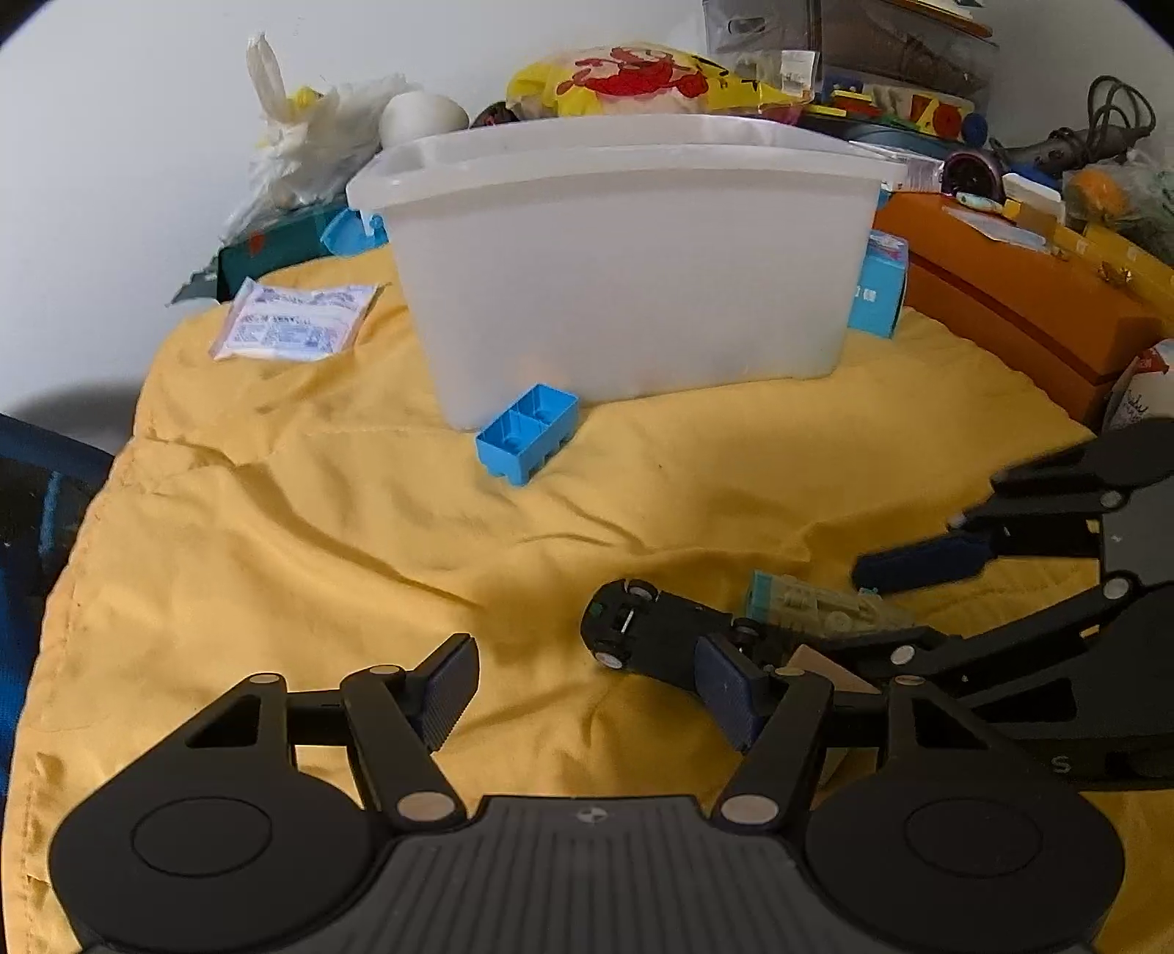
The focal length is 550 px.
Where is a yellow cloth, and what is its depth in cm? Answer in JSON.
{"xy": [307, 529], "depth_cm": 21.9}
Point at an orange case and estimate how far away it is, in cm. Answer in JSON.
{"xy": [1026, 294], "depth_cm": 26.7}
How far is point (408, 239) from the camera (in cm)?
19.5
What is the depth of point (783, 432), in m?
0.260
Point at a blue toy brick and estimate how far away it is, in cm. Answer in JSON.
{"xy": [527, 433], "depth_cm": 24.7}
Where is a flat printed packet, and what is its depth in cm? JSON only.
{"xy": [293, 323], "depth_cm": 33.9}
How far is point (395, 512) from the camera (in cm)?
22.8
